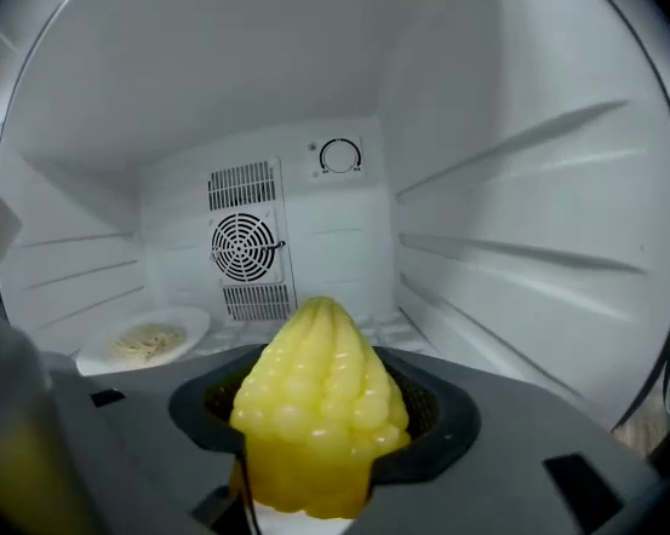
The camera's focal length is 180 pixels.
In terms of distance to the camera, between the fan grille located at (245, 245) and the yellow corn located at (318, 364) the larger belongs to the fan grille.
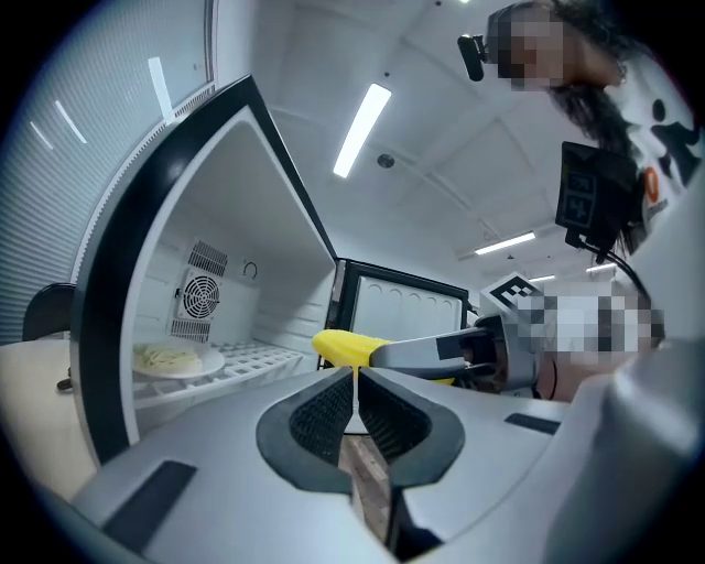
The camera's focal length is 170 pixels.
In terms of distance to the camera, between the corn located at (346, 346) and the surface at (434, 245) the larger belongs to the surface at (434, 245).
